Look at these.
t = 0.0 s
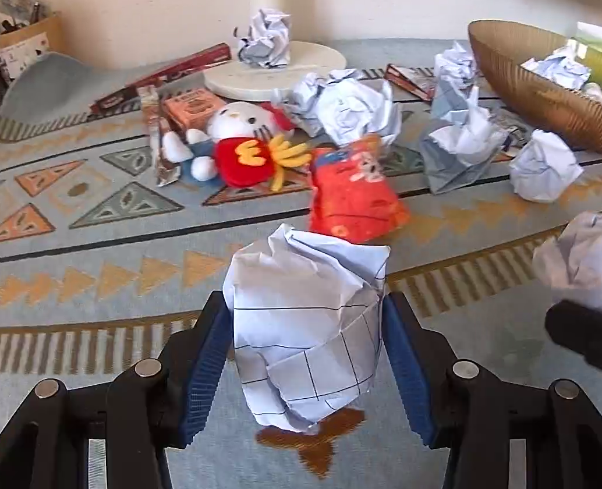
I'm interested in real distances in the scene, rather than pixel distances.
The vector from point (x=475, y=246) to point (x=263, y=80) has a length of 24.5 cm.
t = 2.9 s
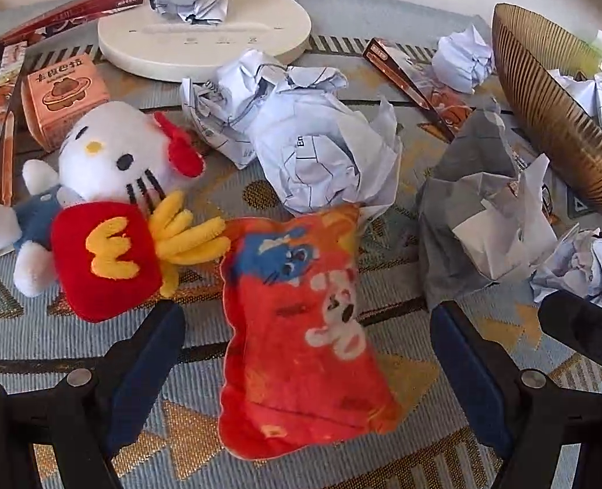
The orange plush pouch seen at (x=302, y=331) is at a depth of 10.2 cm.
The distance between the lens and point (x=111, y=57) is 17.3 cm.
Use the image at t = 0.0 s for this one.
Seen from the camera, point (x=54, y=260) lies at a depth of 19.3 cm.
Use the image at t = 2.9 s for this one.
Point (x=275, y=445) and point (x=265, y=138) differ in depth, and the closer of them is point (x=275, y=445).
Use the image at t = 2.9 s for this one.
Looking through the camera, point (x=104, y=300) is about 9.7 cm away.
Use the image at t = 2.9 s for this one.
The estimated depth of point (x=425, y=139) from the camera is 20.4 cm.
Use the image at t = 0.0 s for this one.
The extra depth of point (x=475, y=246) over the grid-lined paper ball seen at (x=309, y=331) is 10.6 cm.
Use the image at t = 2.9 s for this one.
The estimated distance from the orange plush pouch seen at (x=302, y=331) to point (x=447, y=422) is 7.5 cm.
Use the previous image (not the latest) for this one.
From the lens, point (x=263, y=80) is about 31.8 cm away.
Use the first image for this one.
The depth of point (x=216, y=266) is 19.3 cm.
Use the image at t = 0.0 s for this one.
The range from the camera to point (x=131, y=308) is 17.4 cm.
